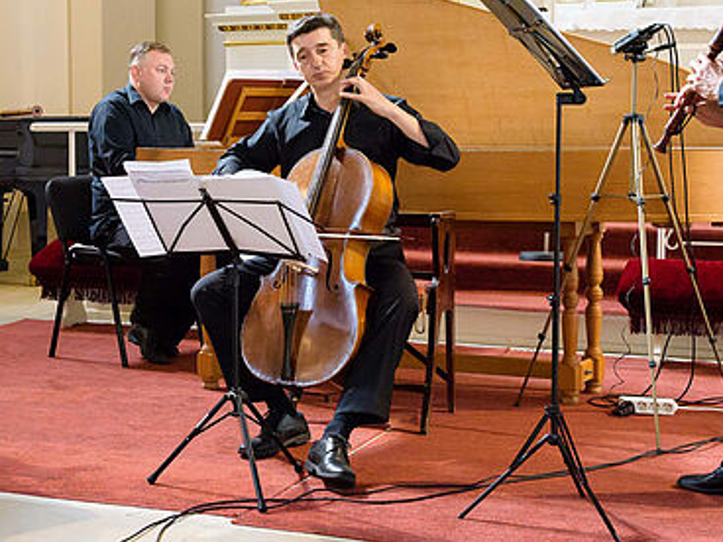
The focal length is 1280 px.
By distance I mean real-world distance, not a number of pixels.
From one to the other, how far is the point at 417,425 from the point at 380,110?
1.06m

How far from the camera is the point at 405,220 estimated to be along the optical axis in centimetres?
423

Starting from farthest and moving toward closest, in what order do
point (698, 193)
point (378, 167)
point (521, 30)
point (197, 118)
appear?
point (197, 118)
point (698, 193)
point (378, 167)
point (521, 30)

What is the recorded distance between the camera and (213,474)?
350cm

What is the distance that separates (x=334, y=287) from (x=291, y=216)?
0.44 m

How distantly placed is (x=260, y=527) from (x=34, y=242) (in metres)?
4.55

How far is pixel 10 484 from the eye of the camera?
3.39 meters

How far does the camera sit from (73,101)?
29.9 feet

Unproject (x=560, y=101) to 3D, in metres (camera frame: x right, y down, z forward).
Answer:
(0.46, -0.39, 3.00)

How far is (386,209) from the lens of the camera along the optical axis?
11.8 feet

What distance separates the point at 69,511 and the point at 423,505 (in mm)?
870

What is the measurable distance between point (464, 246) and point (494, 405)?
1.89 metres

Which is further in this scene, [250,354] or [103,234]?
[103,234]

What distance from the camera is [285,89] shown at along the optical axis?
555 centimetres

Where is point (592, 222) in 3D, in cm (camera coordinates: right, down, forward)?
(77, -17, 443)

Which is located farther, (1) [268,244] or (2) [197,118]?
(2) [197,118]

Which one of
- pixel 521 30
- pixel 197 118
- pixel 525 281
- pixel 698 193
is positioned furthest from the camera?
pixel 197 118

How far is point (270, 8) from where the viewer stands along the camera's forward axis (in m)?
7.78

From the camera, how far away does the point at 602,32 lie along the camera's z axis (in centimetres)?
730

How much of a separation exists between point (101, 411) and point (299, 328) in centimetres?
108

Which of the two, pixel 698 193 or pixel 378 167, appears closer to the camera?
pixel 378 167

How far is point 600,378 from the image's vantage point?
15.3 ft

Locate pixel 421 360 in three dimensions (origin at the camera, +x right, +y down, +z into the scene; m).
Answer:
(0.19, 0.28, 4.16)
